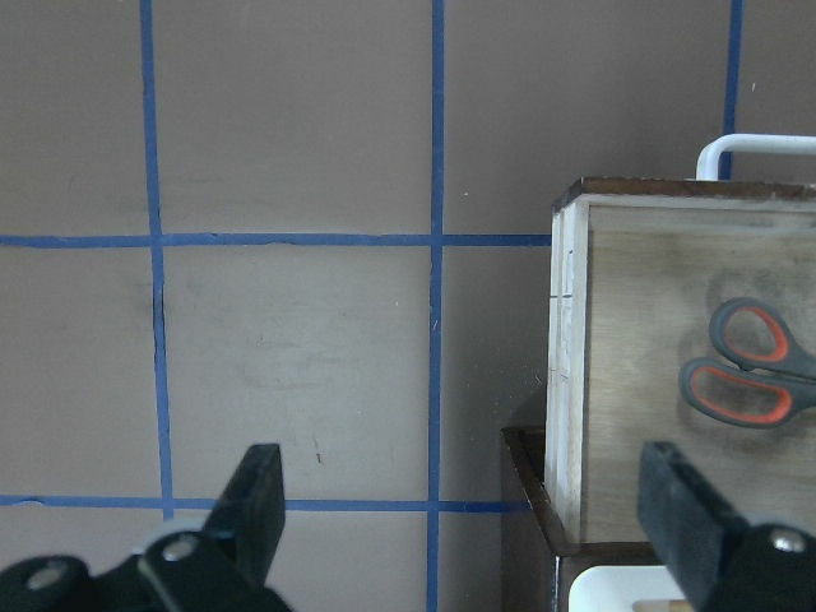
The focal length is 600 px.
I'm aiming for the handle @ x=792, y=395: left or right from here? Right
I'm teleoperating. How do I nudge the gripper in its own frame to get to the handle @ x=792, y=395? Right by 0.229 m, down by 0.068 m, forward by 0.227 m
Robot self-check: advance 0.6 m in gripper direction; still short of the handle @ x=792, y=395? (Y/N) N
